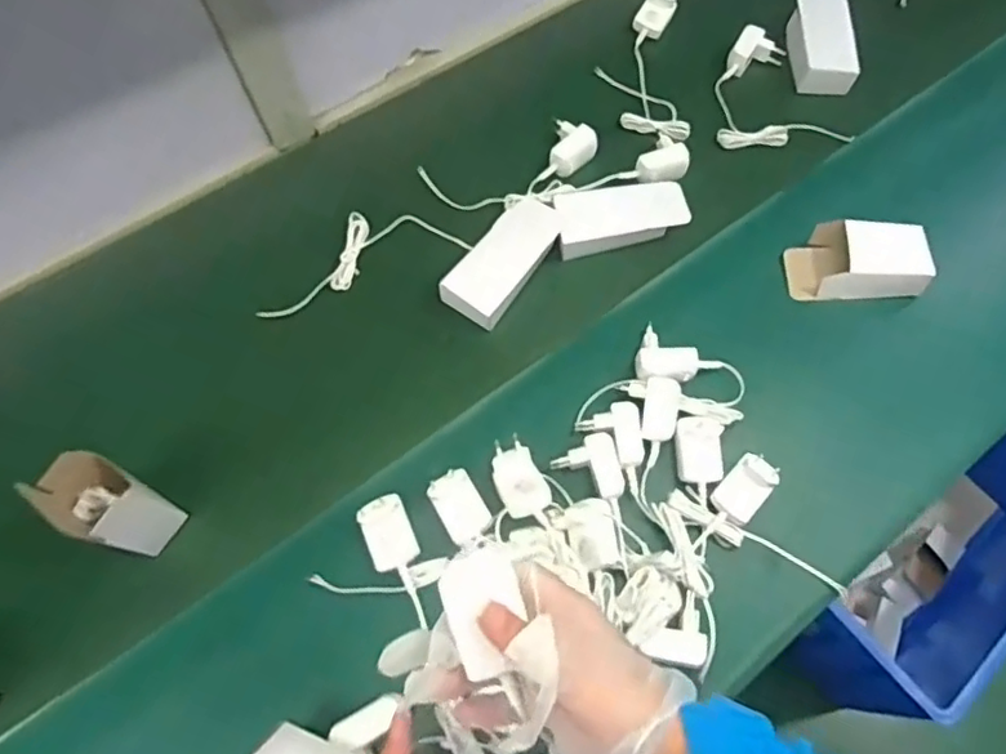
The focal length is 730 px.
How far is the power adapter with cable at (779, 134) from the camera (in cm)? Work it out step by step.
Opposite edges: (715, 138), (853, 138)
Physical size ≈ 17.2 cm
Size in pixels = 853 - 715 = 138 px
Distance = focal length * physical size / size in pixels = 730 * 17.2 / 138 = 91.0 cm
